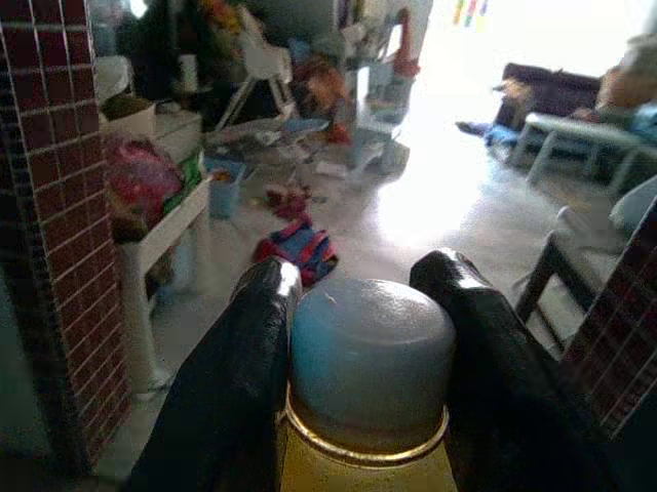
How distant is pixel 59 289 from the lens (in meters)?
0.588

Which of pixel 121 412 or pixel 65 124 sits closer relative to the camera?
pixel 65 124

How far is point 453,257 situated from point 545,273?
1124 mm

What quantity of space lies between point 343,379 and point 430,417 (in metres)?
0.018

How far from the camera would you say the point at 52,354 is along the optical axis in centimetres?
63.5

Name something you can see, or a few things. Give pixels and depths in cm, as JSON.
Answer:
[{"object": "bottle", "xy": [370, 380], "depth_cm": 6.4}]

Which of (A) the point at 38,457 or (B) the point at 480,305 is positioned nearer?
(B) the point at 480,305

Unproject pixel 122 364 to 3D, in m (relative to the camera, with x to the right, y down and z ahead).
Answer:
(-0.405, 0.239, 0.826)

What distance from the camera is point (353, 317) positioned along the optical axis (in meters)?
0.067

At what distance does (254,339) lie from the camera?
0.203 feet

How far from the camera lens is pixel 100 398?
0.768 m

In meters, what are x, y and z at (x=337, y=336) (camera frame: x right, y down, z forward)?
(0.002, 0.014, 0.065)

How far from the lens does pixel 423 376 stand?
2.58 inches

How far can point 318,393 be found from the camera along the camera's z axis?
0.067 meters

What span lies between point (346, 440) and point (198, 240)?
1.184m

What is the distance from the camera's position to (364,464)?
0.228 ft

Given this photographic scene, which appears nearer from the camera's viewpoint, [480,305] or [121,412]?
[480,305]

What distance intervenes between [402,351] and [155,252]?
916mm
